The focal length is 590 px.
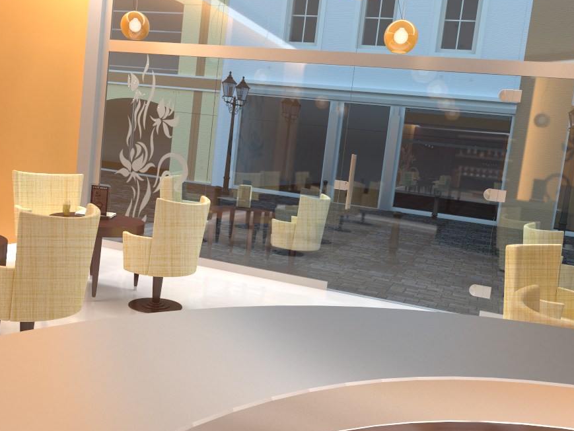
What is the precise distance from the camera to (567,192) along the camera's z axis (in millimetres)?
5769

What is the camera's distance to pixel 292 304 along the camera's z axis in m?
5.87

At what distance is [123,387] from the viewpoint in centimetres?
99

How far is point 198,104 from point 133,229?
2.26 meters

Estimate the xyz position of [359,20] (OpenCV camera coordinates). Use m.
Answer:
(0.78, -2.09, 6.31)

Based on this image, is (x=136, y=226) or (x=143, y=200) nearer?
(x=136, y=226)

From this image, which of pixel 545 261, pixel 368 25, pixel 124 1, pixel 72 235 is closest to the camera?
pixel 72 235

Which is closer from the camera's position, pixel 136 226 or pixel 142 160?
pixel 136 226

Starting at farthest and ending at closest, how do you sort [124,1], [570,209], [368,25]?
1. [124,1]
2. [368,25]
3. [570,209]

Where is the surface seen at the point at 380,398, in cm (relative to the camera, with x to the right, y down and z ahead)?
(19, 36, 117)

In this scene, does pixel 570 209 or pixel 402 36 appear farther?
pixel 570 209

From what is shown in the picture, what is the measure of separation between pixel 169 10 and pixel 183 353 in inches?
260

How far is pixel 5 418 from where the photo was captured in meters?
0.85

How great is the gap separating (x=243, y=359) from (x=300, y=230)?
5511 millimetres

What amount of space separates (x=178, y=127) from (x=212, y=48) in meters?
1.02

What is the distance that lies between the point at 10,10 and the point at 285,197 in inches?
141

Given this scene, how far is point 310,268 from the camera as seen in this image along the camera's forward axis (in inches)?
263

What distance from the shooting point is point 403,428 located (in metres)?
1.43

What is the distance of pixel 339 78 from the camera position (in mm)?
6427

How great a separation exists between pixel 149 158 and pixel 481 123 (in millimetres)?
3922

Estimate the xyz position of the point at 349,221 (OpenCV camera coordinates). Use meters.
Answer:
(0.69, 0.06, 6.50)

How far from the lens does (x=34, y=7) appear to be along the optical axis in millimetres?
6487

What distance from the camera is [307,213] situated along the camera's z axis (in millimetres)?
6652
